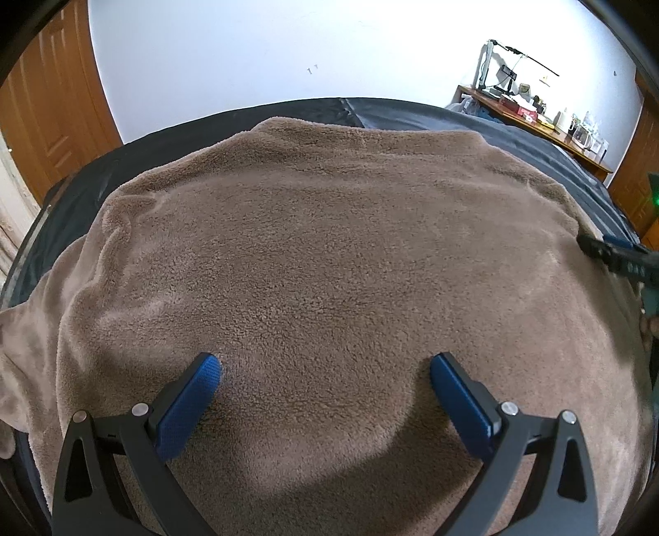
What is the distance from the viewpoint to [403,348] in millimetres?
110

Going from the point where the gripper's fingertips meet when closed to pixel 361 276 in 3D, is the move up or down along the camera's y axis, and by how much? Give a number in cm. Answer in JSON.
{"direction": "up", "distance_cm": 3.7}

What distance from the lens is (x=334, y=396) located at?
10.0cm

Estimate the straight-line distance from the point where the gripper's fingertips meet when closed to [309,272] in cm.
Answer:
4.0

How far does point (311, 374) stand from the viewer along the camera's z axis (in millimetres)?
105

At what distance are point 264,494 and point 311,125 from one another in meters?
0.24

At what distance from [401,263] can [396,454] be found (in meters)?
0.10

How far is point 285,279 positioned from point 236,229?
0.161 ft

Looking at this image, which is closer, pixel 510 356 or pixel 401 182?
pixel 510 356

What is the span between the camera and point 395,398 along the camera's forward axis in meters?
0.10

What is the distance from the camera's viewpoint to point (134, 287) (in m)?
0.13

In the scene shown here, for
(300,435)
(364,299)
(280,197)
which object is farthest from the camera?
(280,197)

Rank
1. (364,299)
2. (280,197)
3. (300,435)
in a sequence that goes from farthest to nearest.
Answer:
(280,197) > (364,299) > (300,435)

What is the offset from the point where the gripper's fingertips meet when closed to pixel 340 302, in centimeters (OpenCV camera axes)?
(0.8, -2.5, -0.8)

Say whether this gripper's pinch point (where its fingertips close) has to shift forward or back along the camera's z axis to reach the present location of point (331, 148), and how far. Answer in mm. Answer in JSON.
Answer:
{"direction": "forward", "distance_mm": 48}

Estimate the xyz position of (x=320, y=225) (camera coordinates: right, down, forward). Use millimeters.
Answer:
(-2, -33, 146)

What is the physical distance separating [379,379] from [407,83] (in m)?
1.65

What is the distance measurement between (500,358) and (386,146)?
0.17m

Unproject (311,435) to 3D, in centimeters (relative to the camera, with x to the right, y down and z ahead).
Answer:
(-0.5, 6.4, 9.1)

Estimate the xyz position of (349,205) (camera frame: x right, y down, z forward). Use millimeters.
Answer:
(16, -48, 154)

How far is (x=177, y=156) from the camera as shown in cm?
22.8

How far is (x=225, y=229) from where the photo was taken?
14.6 cm

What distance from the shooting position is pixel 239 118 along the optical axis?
27.6 centimetres

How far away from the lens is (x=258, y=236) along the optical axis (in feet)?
0.47

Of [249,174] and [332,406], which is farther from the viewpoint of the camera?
[249,174]

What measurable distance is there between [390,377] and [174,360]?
0.10 metres

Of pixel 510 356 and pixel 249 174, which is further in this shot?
pixel 249 174
